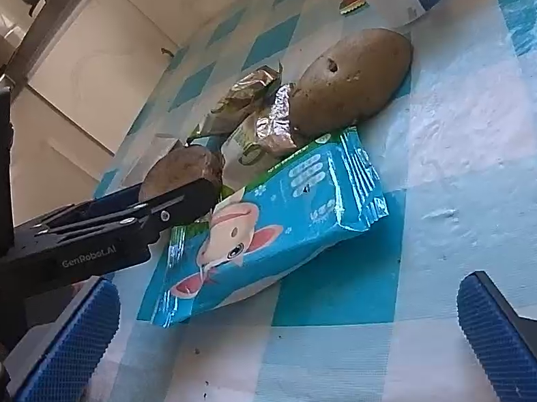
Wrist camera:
Q: If a scanner moves across this frame right to left, which of the potato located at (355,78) or the cartoon cow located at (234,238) gets scanned earlier?
A: the potato
Q: Suppose the image is rotated 180 degrees. Which of the potato or the cartoon cow would end up nearer the bottom edge?
A: the potato
Q: Splitting the photo down the middle, which half would be wrong to throw away if the potato is needed, left or right?
A: right
